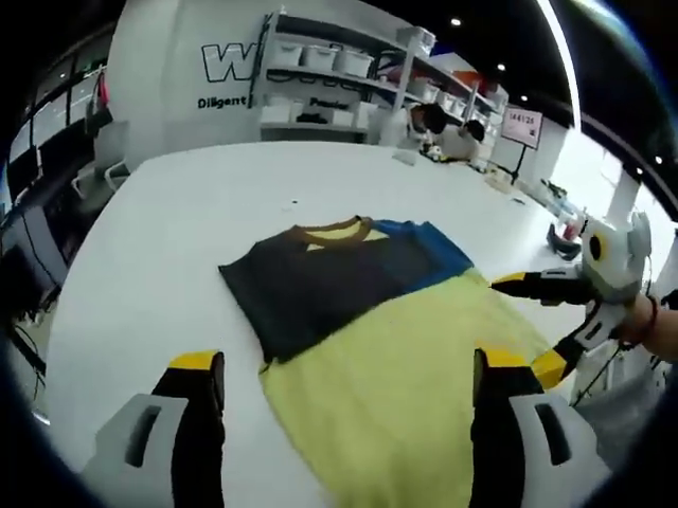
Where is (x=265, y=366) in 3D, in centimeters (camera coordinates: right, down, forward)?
(-7.1, 10.1, 17.4)

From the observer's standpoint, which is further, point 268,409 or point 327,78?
point 327,78

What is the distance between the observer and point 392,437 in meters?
0.137

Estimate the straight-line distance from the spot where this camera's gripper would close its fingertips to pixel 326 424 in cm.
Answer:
9.0

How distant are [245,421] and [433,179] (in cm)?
88.1

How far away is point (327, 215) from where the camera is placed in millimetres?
401

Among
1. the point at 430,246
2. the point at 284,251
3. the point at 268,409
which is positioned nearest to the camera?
the point at 268,409

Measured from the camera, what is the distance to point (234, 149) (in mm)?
690

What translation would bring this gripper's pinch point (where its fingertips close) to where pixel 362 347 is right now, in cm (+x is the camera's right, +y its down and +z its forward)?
(2.1, 4.1, 8.2)

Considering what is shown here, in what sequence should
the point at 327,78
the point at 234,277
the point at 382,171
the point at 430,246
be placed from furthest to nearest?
the point at 327,78, the point at 382,171, the point at 430,246, the point at 234,277

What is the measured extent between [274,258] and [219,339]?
0.126m

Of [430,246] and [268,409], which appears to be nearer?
[268,409]

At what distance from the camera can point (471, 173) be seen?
3.935ft

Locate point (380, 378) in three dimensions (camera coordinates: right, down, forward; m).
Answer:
(0.033, 0.115, 0.183)

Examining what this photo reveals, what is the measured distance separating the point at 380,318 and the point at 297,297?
0.309 feet

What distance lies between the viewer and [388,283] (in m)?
0.283

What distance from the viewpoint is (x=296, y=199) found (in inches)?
17.03

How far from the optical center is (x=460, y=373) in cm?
19.2

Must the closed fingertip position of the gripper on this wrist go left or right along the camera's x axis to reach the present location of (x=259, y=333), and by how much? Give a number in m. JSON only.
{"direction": "left", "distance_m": 0.078}

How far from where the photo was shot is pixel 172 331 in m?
0.172

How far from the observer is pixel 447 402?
0.165 meters

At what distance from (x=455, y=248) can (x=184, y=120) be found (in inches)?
42.16

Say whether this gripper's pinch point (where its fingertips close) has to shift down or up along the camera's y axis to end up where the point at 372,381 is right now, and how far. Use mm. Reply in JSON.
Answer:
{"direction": "down", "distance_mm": 65}

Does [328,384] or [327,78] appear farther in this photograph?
[327,78]

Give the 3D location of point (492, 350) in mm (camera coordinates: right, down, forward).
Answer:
(71, 47, 84)

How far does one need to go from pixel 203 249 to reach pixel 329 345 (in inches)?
8.67

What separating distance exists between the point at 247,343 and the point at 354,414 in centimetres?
11.8
